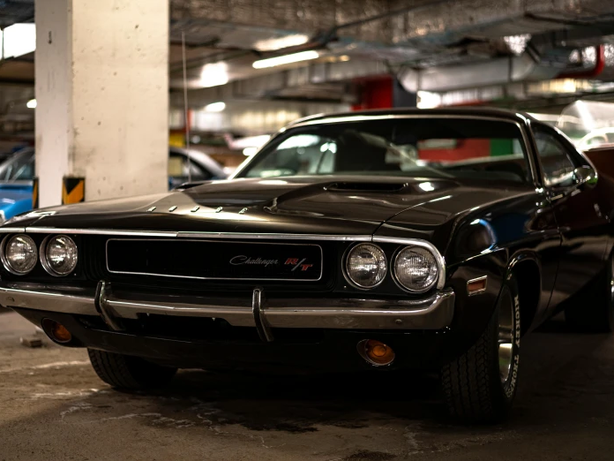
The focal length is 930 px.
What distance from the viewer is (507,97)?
22.0 meters

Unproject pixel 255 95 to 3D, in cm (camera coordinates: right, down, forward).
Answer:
(-134, -351, 2412)

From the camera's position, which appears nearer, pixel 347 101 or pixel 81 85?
pixel 81 85

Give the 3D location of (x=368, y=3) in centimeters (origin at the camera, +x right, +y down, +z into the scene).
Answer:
(80, -296, 1207)

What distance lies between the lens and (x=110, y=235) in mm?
3257

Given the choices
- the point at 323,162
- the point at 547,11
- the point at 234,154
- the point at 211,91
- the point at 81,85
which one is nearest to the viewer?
the point at 323,162

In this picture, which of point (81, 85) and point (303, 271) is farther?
point (81, 85)

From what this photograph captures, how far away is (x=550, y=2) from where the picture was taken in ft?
34.2

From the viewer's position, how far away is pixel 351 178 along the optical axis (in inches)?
160

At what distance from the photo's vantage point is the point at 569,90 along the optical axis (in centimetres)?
2121

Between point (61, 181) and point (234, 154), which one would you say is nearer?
point (61, 181)

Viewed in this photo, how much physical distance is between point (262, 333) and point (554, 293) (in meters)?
1.57

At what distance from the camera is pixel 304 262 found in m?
3.01

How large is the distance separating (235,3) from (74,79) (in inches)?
216

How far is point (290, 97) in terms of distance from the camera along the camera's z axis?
28.5 m

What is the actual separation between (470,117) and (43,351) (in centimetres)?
259

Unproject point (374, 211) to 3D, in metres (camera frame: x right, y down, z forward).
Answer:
(0.23, -0.06, 3.13)

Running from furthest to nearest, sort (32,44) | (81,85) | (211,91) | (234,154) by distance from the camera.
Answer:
(234,154)
(211,91)
(32,44)
(81,85)

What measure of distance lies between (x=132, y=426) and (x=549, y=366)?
7.26 ft

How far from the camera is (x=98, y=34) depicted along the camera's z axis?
5.64m

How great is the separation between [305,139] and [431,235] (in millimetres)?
2045

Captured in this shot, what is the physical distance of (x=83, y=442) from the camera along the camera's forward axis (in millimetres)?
3145

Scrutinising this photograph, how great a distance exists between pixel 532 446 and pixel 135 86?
12.0 feet
